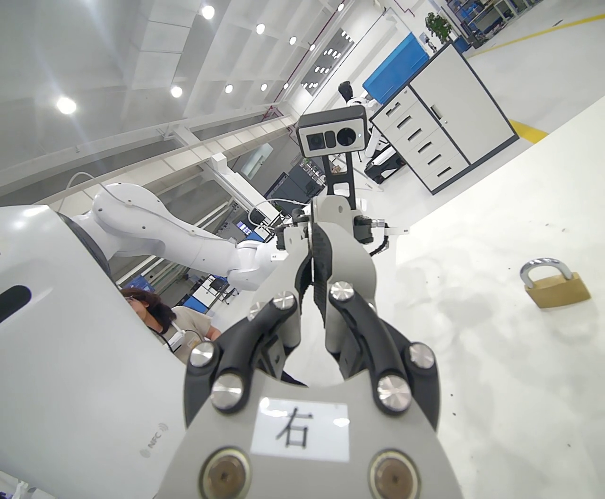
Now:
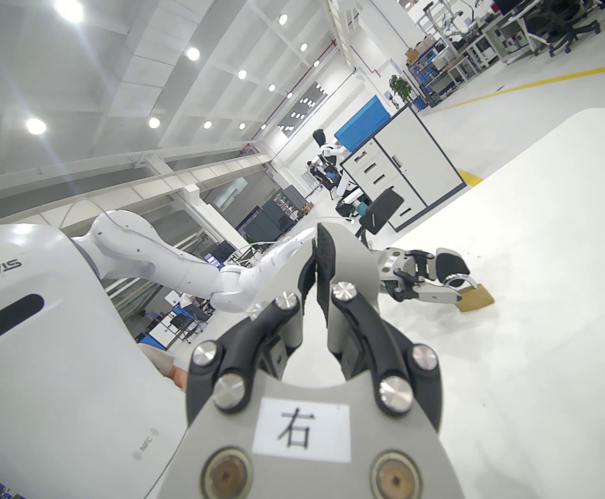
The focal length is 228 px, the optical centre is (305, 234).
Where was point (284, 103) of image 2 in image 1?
[307, 56]
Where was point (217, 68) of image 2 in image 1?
[234, 25]
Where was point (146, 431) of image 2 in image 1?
[155, 426]
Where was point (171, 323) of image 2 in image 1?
[210, 286]
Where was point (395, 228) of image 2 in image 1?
[431, 191]
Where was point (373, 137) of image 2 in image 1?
[408, 84]
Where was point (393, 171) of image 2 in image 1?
[431, 124]
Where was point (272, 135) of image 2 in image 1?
[296, 94]
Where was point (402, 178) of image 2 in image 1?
[442, 132]
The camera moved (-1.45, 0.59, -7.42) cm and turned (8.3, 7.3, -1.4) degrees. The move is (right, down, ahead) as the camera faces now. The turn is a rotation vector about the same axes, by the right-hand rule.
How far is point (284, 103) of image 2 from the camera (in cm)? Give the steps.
Match in image 1: (307, 56)
Lens distortion: small
With the camera's turn undone = (307, 56) rotated by (-8.3, -7.3, 1.4) degrees = (283, 103)
Disparity in x = 283 - 284 = -1 px, too small to triangulate
Depth ≈ 600.0 cm
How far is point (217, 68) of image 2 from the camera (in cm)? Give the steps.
Match in image 1: (234, 25)
Lens distortion: too large to triangulate
Depth ≈ 386.8 cm
